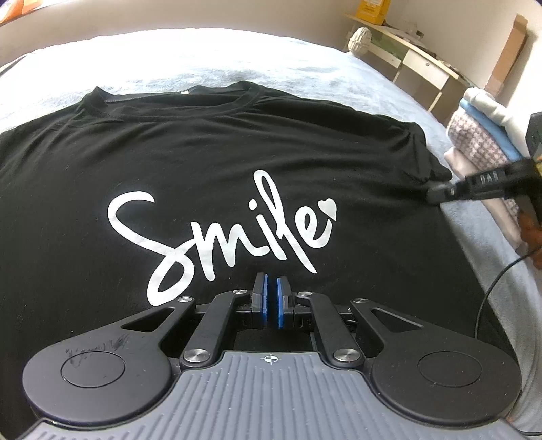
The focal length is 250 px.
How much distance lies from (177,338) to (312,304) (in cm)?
5.3

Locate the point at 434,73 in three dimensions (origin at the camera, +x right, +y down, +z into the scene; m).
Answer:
(0.758, -0.707, 0.855)

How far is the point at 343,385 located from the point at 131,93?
34.5 cm

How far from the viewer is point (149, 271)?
0.137 meters

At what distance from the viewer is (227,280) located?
5.88 inches

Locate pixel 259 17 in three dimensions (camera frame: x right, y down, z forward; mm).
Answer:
(-65, -1088, 1006)

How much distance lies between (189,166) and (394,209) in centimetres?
19.6

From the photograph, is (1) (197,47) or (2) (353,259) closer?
(2) (353,259)

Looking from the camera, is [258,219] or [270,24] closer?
[258,219]

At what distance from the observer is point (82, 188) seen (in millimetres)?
154

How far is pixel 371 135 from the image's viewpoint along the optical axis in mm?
320

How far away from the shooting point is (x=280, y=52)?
48.6 cm

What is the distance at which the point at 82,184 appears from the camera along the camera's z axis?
0.510ft

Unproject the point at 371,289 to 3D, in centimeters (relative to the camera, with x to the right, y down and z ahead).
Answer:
(7.3, 4.8, 17.2)

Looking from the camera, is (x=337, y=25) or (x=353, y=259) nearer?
(x=353, y=259)

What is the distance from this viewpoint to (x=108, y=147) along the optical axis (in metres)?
0.184

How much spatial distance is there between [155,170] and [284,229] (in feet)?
0.365

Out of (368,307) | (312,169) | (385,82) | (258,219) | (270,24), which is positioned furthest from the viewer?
(270,24)

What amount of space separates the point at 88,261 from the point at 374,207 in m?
0.236

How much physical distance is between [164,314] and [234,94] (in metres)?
0.274

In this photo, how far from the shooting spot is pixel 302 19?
107.1cm

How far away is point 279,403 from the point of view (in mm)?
45

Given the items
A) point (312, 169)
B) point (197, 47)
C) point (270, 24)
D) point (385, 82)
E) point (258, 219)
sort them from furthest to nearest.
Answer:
1. point (270, 24)
2. point (385, 82)
3. point (197, 47)
4. point (312, 169)
5. point (258, 219)
